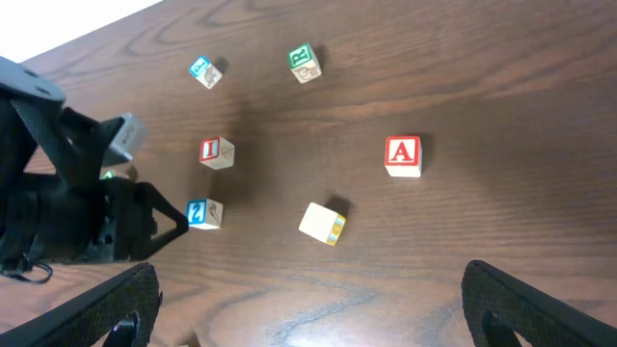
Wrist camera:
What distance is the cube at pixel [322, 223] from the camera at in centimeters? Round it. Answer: 30cm
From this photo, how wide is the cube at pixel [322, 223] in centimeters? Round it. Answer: 4cm
